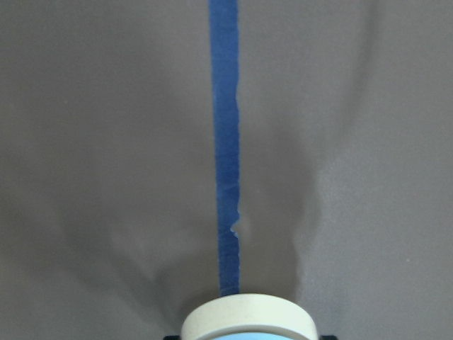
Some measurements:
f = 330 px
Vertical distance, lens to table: 4.9 in
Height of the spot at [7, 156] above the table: 0.0 in
